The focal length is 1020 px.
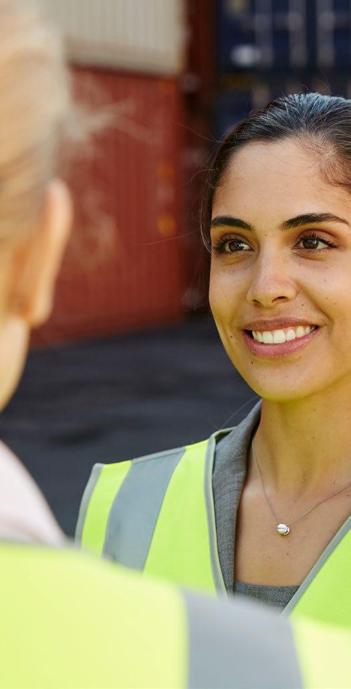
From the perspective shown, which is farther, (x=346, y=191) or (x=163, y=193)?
(x=163, y=193)

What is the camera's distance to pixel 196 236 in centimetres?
240

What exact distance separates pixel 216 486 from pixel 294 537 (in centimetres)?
22

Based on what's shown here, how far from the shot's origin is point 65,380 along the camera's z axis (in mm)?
10977

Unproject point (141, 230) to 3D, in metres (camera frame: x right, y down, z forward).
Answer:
(-0.51, -1.69, 15.18)

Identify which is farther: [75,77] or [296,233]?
[75,77]

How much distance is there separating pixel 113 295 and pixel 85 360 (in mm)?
2473

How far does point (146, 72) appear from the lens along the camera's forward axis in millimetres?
15414

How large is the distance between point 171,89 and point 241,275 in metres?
14.4

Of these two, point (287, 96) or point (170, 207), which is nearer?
point (287, 96)

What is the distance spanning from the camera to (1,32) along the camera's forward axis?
67 cm

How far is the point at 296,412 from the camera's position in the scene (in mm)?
1884

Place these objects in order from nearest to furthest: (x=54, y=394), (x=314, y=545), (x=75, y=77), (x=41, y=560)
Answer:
(x=41, y=560) → (x=314, y=545) → (x=54, y=394) → (x=75, y=77)

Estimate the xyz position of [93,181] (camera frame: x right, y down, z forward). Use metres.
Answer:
(-1.14, -2.27, 14.26)

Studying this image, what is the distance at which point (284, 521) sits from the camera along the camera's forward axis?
6.16 feet

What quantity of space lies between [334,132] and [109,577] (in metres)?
1.43

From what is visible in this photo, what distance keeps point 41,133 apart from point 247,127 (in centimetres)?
135

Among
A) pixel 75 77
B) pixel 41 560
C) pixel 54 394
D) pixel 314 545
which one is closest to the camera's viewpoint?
pixel 41 560

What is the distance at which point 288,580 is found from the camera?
1.76 m

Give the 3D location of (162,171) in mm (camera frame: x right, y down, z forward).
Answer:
(-207, -2671, 15828)

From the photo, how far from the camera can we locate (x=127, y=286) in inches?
591

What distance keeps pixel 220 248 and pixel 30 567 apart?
133cm

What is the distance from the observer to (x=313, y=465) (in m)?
1.89
